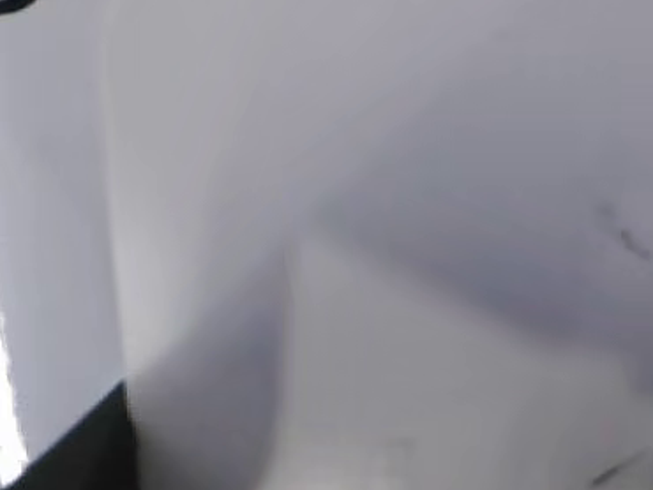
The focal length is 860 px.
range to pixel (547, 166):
3.4 in.
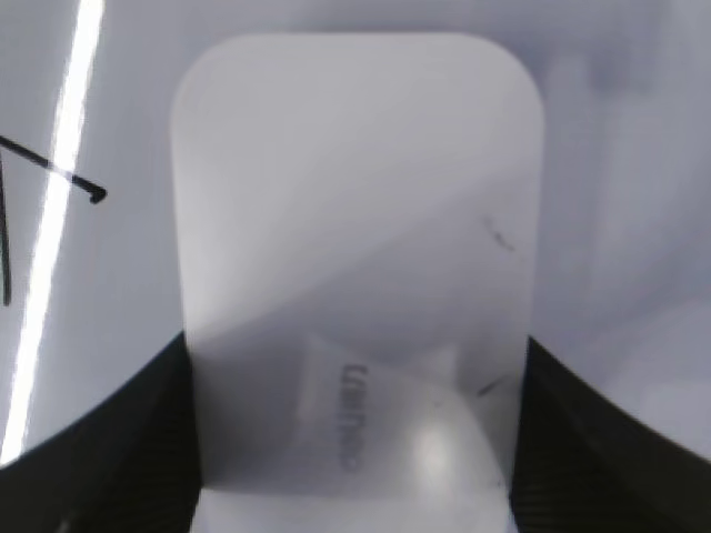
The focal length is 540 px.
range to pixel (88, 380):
5.6 in.
